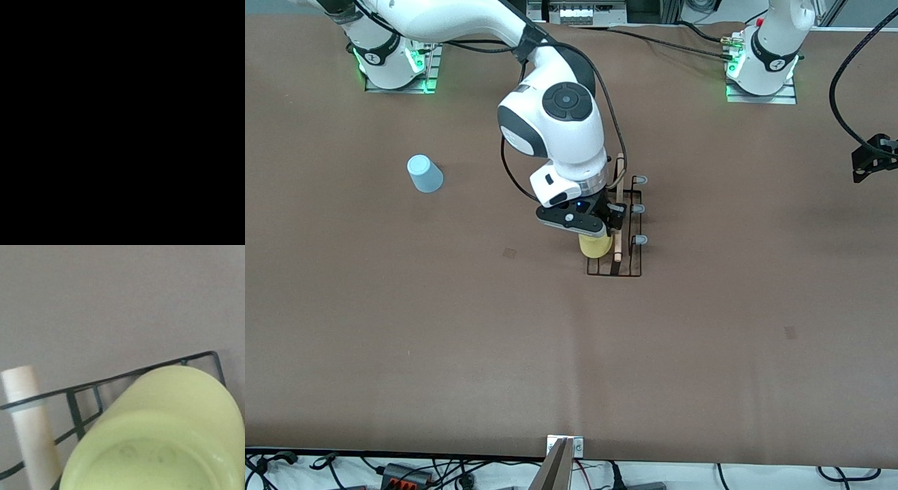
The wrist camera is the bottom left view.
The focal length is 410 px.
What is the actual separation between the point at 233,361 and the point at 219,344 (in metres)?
0.018

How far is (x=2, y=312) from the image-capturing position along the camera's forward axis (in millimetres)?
388

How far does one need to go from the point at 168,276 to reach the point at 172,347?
0.191 feet

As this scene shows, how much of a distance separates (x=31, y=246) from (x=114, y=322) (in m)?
0.104

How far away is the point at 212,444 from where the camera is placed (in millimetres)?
119

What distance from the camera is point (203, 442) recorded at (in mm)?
118

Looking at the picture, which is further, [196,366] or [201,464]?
[196,366]

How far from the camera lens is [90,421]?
14.21 inches

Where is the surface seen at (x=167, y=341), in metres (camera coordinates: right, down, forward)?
(0.038, -0.021, 0.335)

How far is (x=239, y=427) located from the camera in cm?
16.1

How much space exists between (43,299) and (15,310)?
0.097ft

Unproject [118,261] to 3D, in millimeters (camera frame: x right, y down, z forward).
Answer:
(-2, -91, 346)

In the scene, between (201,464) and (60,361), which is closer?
(201,464)

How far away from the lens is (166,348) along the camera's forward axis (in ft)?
1.101

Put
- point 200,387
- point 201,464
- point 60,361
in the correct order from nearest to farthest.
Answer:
point 201,464 < point 200,387 < point 60,361

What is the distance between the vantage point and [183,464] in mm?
119

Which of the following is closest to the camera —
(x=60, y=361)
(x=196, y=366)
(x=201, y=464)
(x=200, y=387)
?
(x=201, y=464)

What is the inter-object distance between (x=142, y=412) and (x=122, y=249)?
24.7 cm

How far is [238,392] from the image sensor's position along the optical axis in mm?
317

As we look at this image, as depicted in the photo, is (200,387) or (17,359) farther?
(17,359)

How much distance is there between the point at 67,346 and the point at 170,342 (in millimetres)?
93

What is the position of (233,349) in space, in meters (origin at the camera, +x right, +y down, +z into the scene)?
(0.089, -0.015, 0.316)

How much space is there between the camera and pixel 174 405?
0.437 ft
